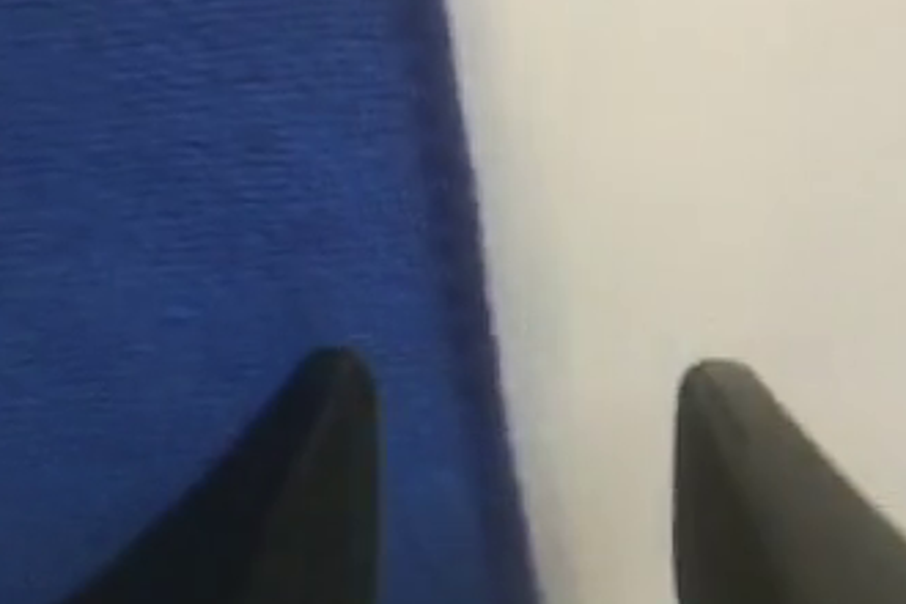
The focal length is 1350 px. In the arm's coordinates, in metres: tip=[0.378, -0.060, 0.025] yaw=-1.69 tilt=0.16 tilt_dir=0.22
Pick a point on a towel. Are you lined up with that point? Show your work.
Towel: at (6, 50)
Going straight down, the gripper lands at: (521, 389)
Gap right in the picture ≈ -0.049 m
Gap up in the picture ≈ 0.033 m
Picture right, in the arm's axes = (cos(yaw), sin(yaw)) = (cos(-1.69), sin(-1.69)) = (-0.119, -0.993)
Picture up, in the arm's axes = (-sin(yaw), cos(yaw)) = (0.993, -0.119)
Move = gap right · picture right + gap up · picture up = -0.049 · (-0.119, -0.993) + 0.033 · (0.993, -0.119) = (0.039, 0.045) m
New position = tip + move = (0.378, -0.060) + (0.039, 0.045) = (0.417, -0.015) m
Distance to move = √(0.039² + 0.045²) = 0.060 m
Lined up (within 0.02 m)? 0.060 ≥ 0.02, so no
